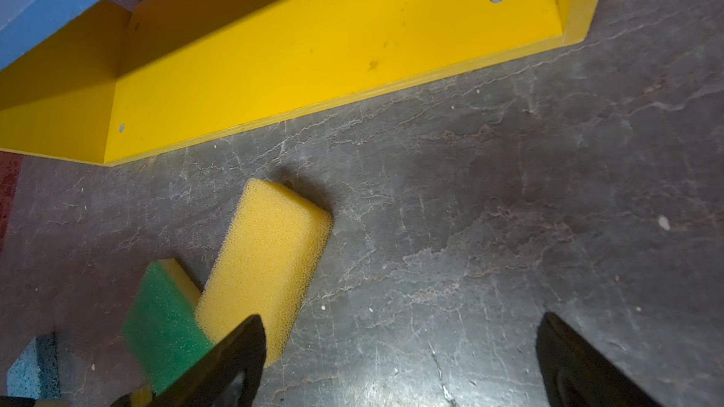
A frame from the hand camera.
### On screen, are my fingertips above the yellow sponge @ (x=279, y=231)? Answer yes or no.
no

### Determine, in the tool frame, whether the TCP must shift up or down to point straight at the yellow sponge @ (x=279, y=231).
down

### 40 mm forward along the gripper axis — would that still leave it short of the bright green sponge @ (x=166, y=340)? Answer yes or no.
yes

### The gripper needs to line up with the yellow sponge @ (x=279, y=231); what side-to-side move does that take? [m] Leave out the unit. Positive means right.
-0.08

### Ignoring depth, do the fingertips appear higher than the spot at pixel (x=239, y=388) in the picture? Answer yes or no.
yes

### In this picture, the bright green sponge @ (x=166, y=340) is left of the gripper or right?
left

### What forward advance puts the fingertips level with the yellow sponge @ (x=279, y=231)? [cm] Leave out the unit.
10

